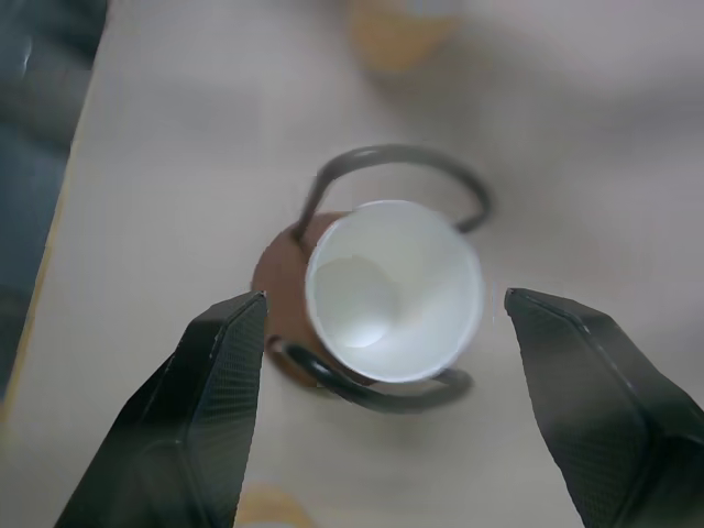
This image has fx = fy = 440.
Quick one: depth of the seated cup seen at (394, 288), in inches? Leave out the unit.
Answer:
10.0
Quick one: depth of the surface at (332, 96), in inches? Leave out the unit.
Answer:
11.1
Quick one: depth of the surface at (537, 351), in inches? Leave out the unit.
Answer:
3.5
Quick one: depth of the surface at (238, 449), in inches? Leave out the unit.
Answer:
3.1
